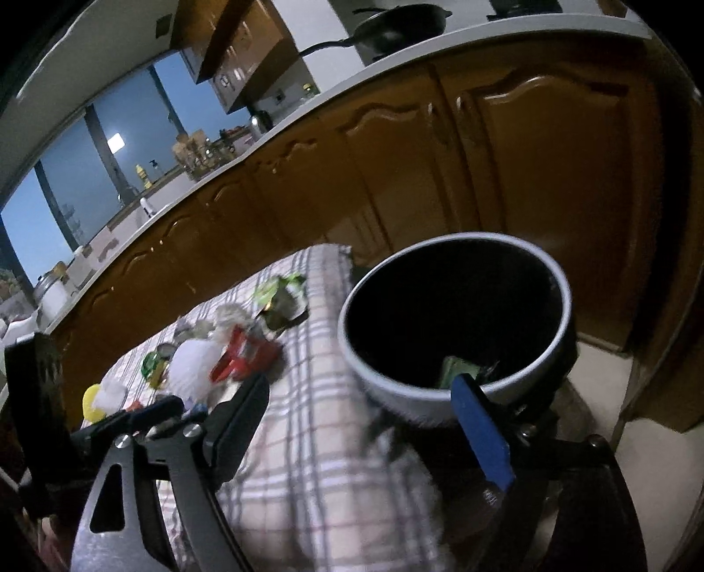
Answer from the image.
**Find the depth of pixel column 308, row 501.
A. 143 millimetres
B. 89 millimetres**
A

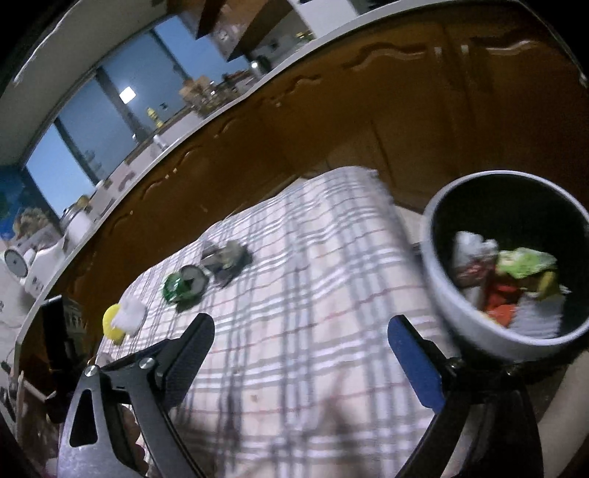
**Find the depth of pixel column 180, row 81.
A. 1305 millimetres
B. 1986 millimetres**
A

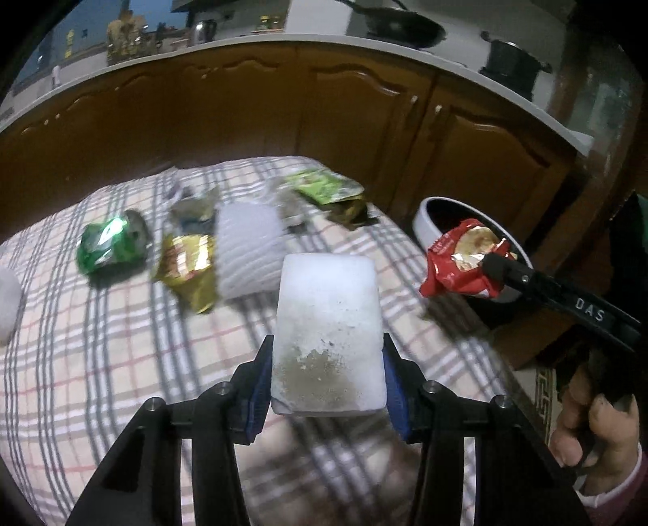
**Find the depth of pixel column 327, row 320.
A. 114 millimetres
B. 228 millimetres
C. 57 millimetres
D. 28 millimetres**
A

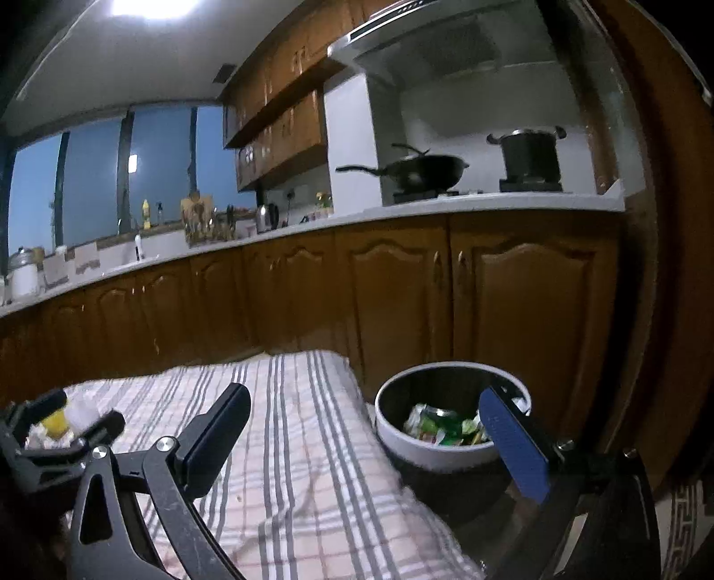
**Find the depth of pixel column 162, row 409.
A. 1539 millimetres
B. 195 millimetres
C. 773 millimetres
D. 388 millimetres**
D

